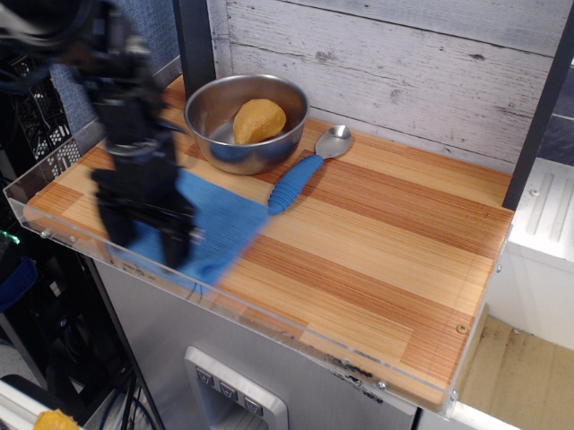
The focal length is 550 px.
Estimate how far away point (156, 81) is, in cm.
36.2
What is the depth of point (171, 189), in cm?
41.1
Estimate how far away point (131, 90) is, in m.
0.366
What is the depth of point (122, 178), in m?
0.393
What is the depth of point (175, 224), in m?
0.395
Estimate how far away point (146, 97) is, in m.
0.353
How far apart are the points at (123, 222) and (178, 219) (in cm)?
7.1
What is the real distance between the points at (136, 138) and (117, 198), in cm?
8.2
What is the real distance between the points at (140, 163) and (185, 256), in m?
0.086
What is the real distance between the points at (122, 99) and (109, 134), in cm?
2.9
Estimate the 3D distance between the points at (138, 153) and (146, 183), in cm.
2.7
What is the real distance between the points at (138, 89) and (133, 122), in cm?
2.4
